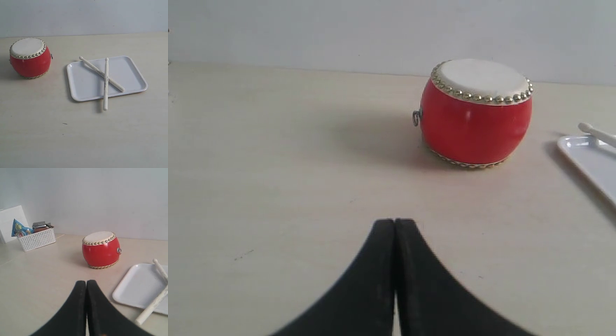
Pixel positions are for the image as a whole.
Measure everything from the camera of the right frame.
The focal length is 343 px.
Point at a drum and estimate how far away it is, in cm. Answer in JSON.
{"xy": [475, 112], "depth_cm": 38.3}
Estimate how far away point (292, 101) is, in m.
0.552
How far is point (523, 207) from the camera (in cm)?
38.8
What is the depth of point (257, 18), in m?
0.599
